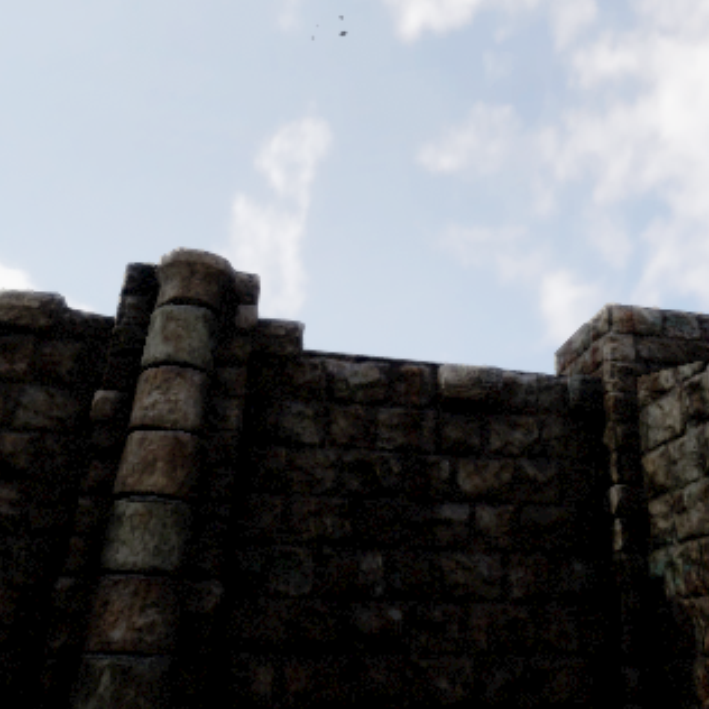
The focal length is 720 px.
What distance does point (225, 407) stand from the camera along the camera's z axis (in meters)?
6.68

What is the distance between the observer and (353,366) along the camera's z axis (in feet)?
24.1

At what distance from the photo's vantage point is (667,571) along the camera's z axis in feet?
20.7

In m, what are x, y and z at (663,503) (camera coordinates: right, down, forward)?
(2.87, 1.41, 6.55)

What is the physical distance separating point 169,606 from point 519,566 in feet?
10.7

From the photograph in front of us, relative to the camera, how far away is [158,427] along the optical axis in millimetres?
6194

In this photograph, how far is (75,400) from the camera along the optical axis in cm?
677

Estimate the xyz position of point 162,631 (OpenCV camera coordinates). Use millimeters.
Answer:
(-1521, 2221, 5576)

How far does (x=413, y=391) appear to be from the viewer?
7.33 m

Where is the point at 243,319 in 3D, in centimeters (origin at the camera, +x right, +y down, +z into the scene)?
(-107, -31, 703)

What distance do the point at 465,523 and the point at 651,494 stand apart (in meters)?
1.80

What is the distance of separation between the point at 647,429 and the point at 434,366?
2.20 m

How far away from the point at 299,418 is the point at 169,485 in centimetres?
154

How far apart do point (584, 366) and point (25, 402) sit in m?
5.79

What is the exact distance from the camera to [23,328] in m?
6.92

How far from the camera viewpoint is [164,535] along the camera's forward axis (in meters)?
5.83

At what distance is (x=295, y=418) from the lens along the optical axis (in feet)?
23.1

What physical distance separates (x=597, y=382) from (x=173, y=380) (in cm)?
434
